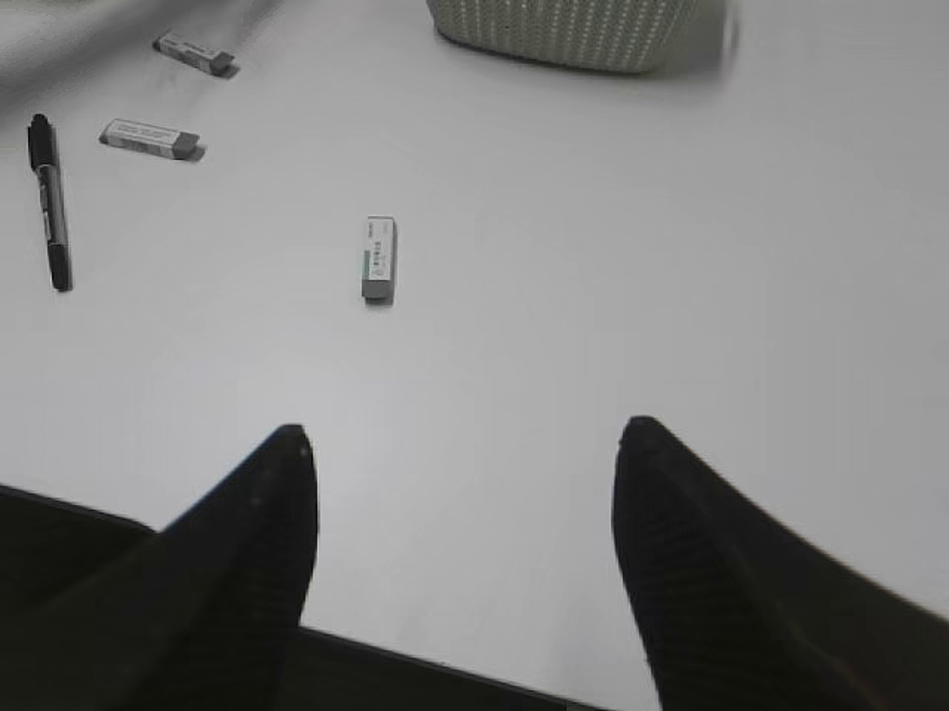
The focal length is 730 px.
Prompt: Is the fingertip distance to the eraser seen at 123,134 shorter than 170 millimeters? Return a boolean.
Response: false

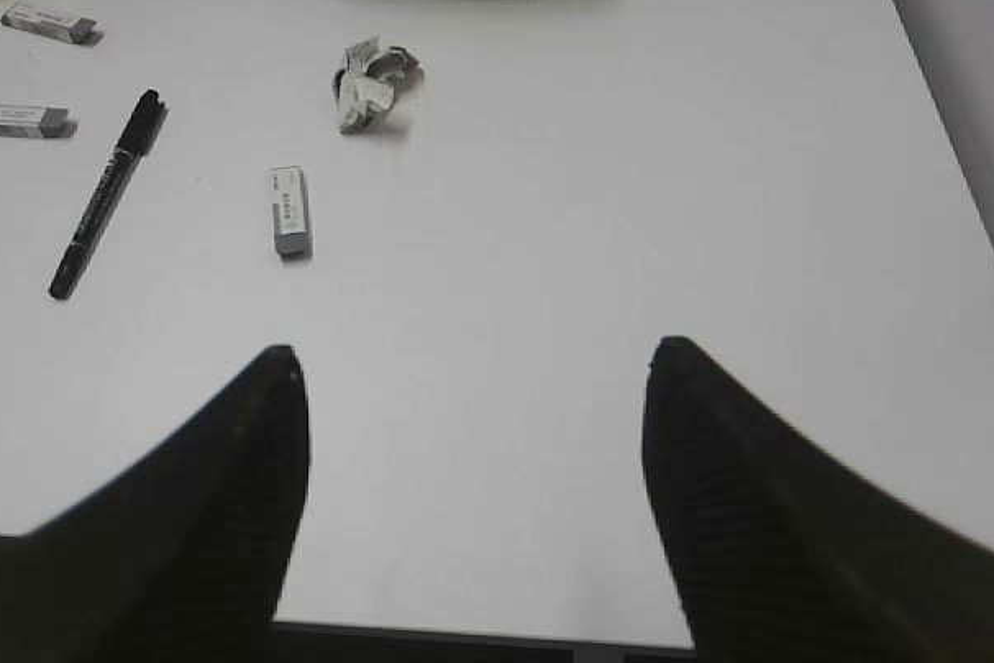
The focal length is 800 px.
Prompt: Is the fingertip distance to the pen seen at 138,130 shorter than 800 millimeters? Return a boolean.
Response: true

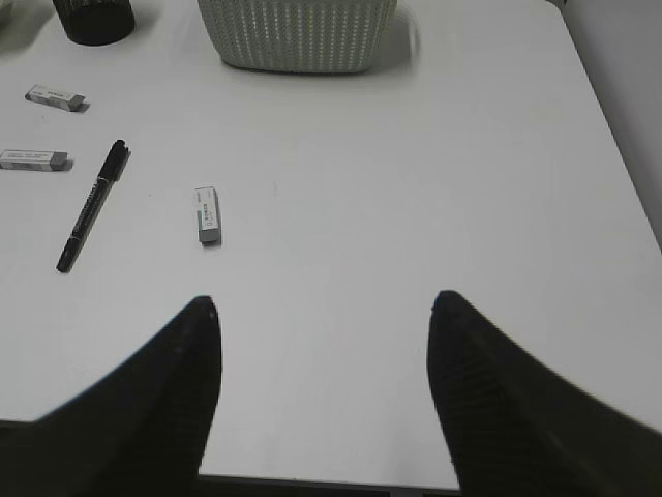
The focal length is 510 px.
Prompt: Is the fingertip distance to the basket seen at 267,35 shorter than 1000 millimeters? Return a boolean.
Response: true

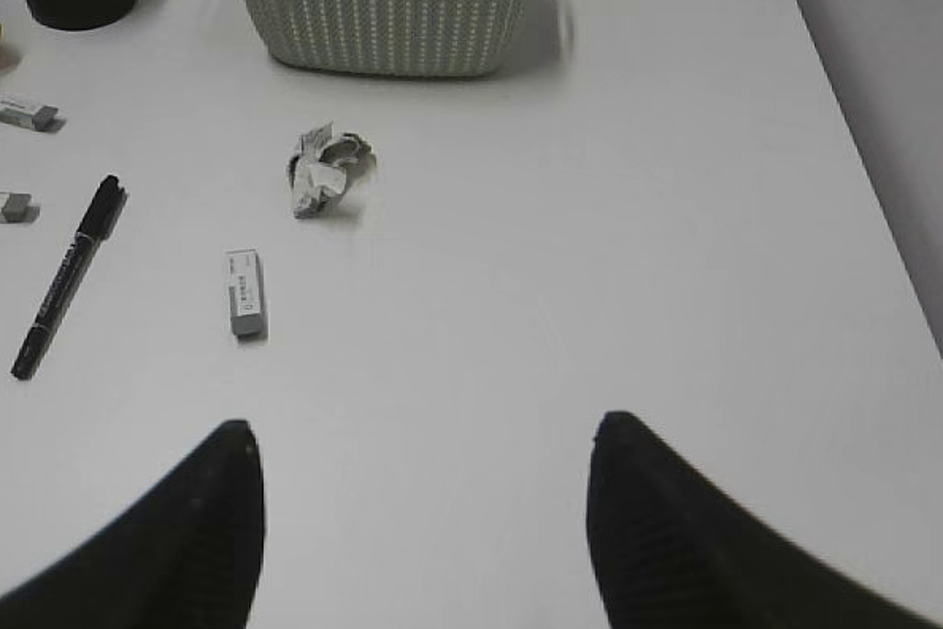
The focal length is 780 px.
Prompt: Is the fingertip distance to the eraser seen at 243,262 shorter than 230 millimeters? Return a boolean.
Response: false

